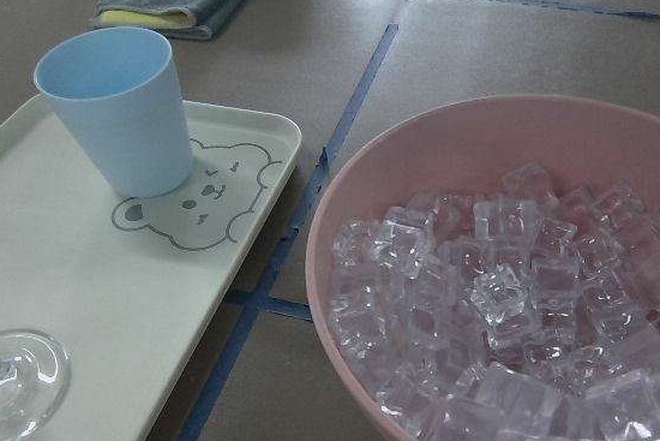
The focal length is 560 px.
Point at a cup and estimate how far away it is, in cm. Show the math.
Pixel: (115, 113)
Edges: (79, 144), (176, 72)
Apparent span = sqrt((176 - 79)**2 + (144 - 72)**2) = 121 px
Real span ~ 7.2 cm
Depth = focal length * real span / apparent span = 560 * 7.2 / 121 = 33.3 cm
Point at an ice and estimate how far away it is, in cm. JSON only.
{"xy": [535, 335], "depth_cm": 25.0}
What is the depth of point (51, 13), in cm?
53.5
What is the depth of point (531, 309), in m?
0.254
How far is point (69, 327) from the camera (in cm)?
30.8
